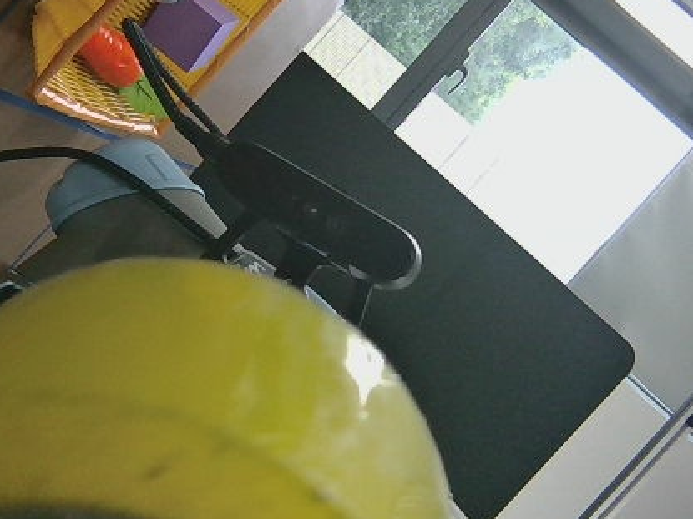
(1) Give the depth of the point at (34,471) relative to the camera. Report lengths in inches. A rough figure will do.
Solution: 6 inches
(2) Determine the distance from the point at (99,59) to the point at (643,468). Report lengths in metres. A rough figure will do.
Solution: 1.13 metres
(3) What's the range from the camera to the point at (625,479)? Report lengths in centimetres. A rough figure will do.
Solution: 137 centimetres
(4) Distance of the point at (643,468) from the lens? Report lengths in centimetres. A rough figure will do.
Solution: 136 centimetres
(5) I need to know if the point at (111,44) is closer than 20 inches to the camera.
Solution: No
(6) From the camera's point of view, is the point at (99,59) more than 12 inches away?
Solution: Yes
